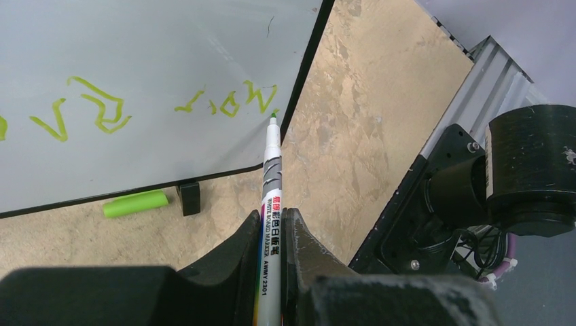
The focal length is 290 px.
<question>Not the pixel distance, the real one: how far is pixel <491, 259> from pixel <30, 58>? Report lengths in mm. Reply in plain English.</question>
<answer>Measured point to point, pixel <491, 259> and pixel <30, 58> are 392 mm apart.</answer>
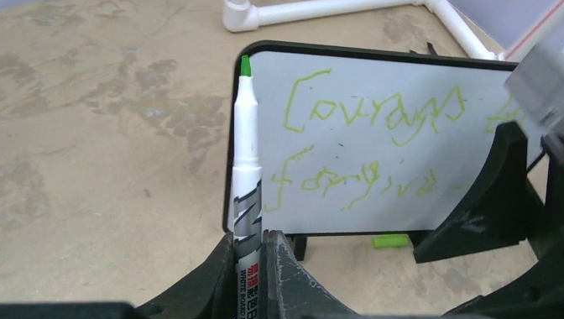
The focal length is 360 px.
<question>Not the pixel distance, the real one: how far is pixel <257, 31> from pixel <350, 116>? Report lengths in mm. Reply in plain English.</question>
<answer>Measured point to point, pixel <257, 31> and pixel <350, 116> are 316 mm apart.</answer>
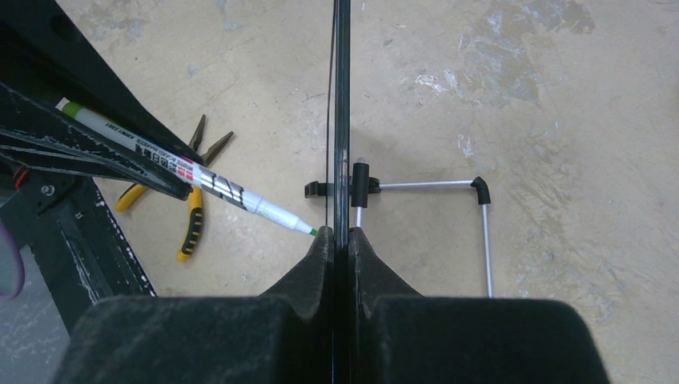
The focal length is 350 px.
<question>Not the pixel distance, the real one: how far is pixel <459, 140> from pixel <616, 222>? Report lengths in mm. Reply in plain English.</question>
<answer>Measured point to point, pixel <459, 140> and pixel <616, 222> are 153 mm apart.</answer>
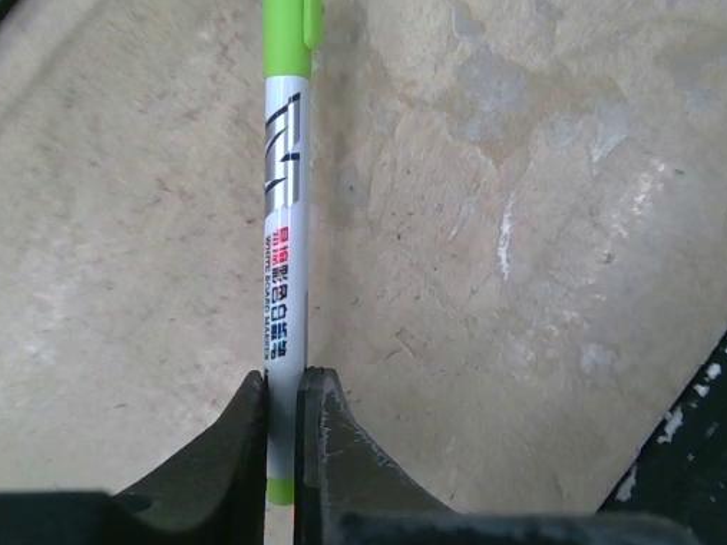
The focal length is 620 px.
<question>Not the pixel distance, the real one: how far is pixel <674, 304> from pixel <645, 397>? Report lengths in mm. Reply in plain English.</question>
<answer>Measured point to point, pixel <674, 304> and pixel <645, 397> are 26 mm apart.</answer>
